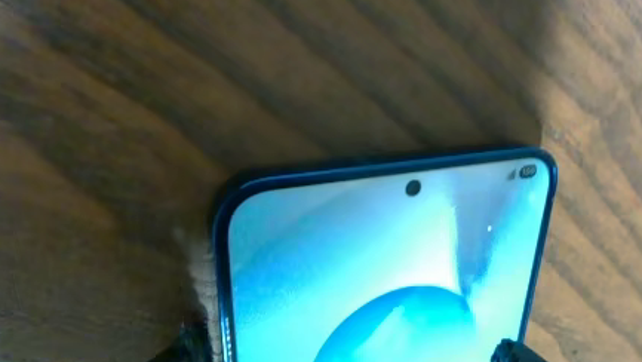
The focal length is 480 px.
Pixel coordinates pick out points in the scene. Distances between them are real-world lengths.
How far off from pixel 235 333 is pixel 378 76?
5.7cm

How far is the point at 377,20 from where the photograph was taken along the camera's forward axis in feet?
0.297

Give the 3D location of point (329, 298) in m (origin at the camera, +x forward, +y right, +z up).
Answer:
(0.097, 0.002, -0.024)

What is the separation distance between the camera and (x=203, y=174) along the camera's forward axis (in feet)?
0.288

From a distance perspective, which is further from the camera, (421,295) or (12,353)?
(421,295)

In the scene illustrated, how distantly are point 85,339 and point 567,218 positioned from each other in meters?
0.120

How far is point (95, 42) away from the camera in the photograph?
0.075 m

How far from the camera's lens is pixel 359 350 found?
0.344ft

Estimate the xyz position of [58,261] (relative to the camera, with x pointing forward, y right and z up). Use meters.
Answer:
(0.083, -0.044, -0.014)

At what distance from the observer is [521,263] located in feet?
0.372

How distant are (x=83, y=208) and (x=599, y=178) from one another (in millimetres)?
126

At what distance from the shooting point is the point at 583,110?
11.8cm

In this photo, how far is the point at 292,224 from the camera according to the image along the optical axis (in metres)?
0.090

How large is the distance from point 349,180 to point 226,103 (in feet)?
0.086

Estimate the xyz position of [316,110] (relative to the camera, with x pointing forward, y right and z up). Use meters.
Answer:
(0.092, -0.001, 0.013)

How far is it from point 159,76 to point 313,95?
0.027 metres

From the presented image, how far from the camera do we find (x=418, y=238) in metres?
0.100

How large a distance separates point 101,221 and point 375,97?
0.055m

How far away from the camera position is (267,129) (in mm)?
89

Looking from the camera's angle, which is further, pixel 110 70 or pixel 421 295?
pixel 421 295

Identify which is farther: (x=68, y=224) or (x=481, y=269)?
(x=481, y=269)
